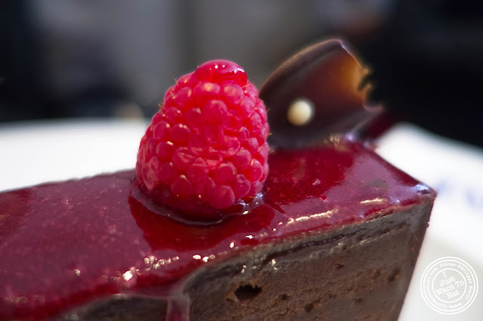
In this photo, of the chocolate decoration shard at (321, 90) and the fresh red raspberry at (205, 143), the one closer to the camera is the fresh red raspberry.
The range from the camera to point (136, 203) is 3.9 inches.
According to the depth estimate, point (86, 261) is 3.6 inches from the camera.
